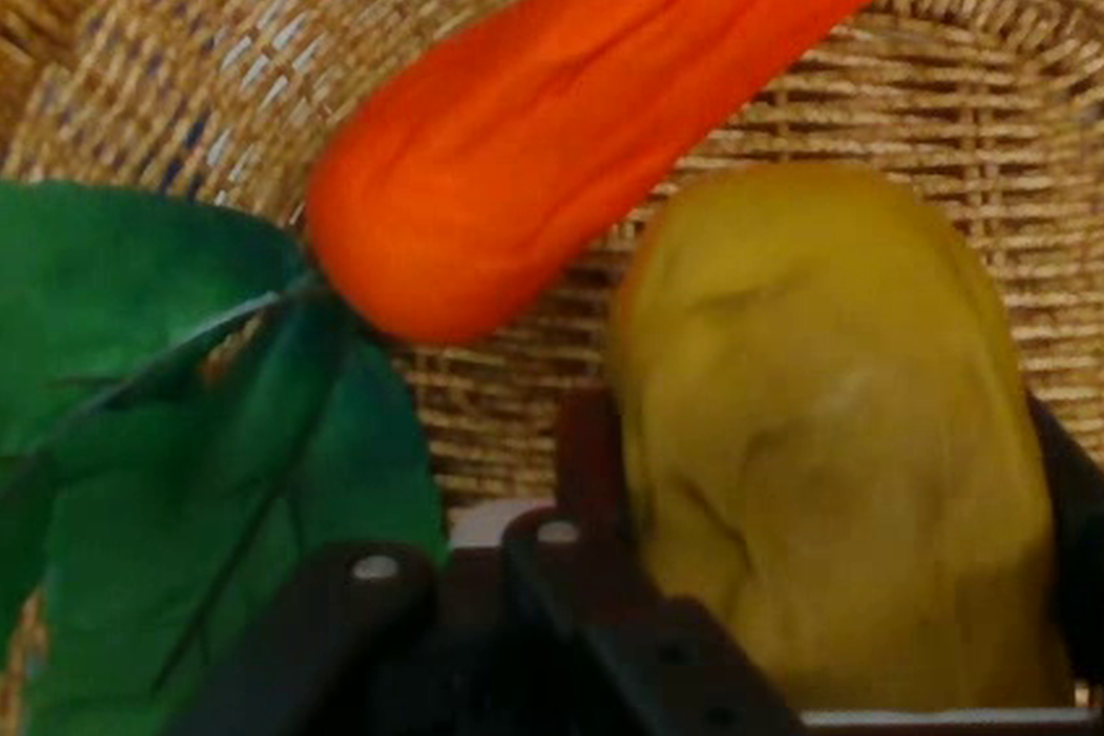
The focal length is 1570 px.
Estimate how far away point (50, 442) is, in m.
0.24
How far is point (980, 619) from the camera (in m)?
0.15
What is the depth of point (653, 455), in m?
0.16
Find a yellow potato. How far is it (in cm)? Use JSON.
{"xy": [826, 437], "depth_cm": 15.6}
